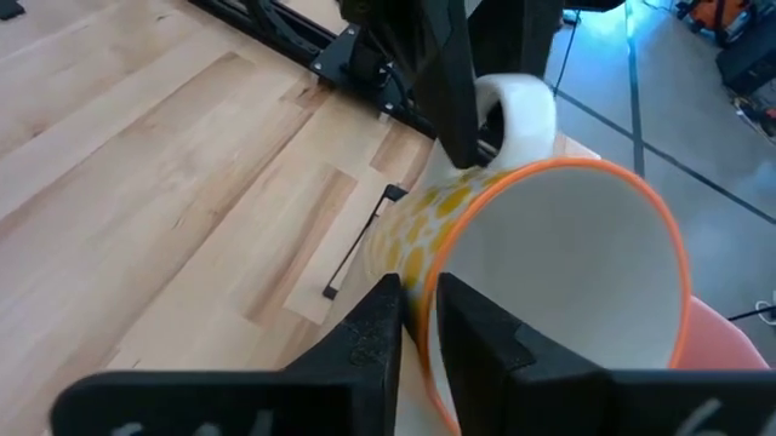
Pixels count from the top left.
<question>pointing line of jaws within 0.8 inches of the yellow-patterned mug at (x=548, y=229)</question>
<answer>No.</answer>
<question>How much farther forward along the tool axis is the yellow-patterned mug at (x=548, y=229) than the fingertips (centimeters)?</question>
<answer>2.7</answer>
